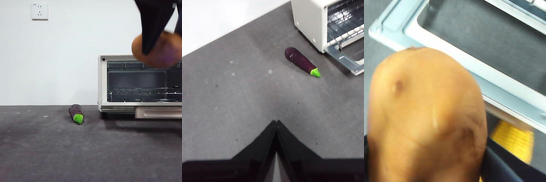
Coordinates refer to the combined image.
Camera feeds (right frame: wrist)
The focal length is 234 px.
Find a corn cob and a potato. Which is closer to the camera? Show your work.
Corn cob: pixel (509, 144), depth ≈ 26.9 cm
Potato: pixel (427, 130), depth ≈ 8.5 cm
Comparison: 8.5 < 26.9
Closer: potato
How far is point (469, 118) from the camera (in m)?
0.10
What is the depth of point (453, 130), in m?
0.09
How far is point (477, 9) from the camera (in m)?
0.35
